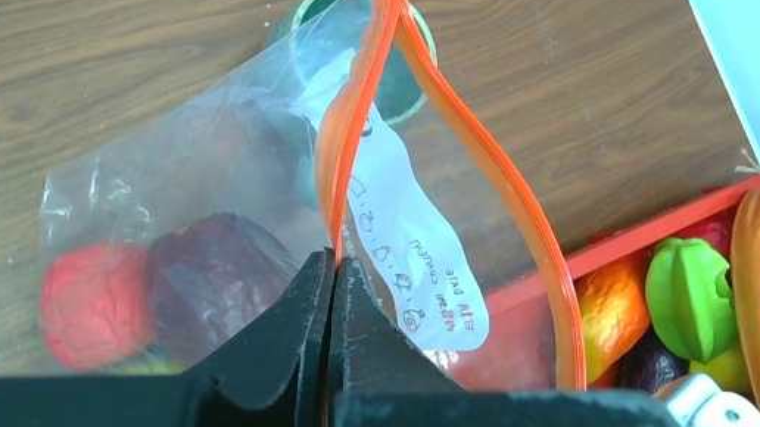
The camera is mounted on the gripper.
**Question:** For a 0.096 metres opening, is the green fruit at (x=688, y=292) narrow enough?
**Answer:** Yes

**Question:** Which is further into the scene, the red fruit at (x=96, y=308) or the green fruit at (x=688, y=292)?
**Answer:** green fruit

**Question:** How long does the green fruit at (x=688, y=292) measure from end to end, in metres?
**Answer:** 0.089

